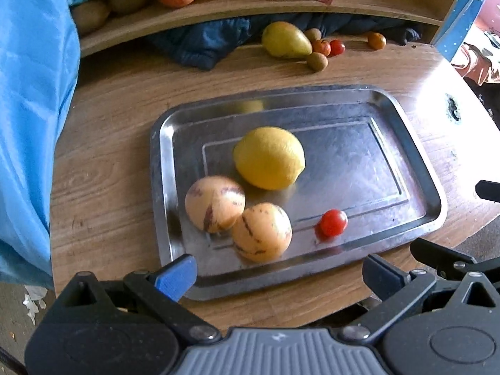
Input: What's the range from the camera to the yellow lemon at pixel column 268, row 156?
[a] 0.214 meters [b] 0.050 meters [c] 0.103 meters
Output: [a]
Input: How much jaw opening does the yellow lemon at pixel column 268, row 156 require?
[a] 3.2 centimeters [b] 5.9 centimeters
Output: [b]
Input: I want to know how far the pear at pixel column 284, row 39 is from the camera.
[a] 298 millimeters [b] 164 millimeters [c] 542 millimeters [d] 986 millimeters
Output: [a]
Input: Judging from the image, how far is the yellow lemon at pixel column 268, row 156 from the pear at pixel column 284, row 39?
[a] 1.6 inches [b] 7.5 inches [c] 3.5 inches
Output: [b]
